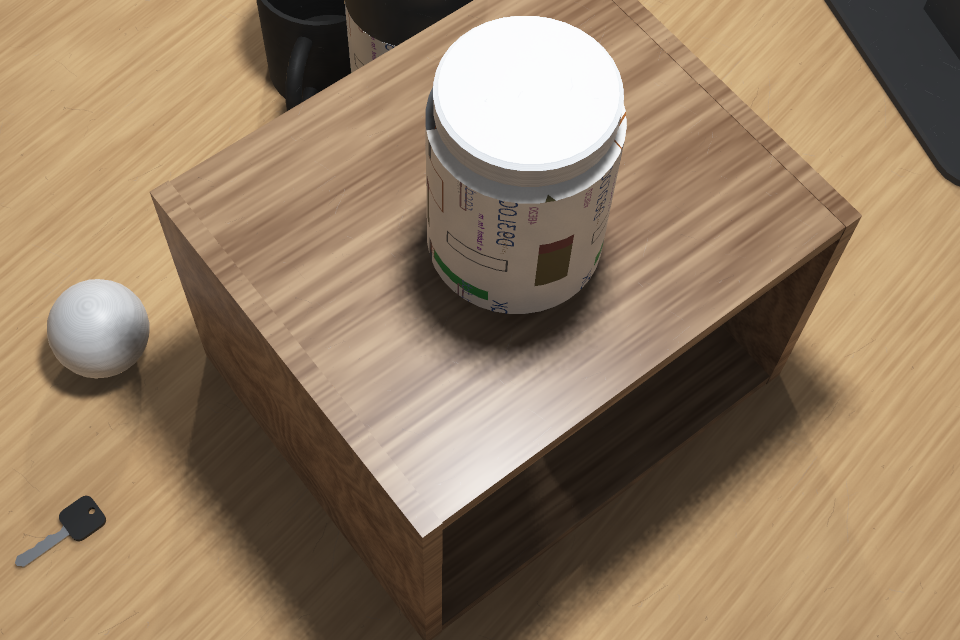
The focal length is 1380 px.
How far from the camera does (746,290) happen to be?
640 millimetres

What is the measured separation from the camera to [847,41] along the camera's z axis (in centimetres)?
93.6

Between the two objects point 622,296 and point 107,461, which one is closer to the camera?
point 622,296

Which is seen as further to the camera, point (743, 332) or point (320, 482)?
point (743, 332)

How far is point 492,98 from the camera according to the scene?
53.9cm

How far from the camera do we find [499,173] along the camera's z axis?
531mm

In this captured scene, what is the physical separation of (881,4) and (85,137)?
1.760ft

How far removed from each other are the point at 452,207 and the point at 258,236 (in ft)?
0.400

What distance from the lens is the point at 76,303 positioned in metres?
0.767

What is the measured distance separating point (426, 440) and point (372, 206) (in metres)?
0.122

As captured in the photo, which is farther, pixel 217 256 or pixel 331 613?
pixel 331 613

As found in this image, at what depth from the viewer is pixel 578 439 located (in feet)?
2.581

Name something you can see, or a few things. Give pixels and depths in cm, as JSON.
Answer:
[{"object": "ball", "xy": [98, 328], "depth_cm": 76.3}, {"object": "jar", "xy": [521, 162], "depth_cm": 52.6}]

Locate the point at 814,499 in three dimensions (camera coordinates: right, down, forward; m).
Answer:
(0.190, 0.102, 0.785)

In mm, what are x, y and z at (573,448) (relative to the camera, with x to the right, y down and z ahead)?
(53, 73, 784)

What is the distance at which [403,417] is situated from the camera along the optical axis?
607mm

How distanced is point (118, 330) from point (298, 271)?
0.581 feet

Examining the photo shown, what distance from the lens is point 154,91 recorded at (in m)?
0.902
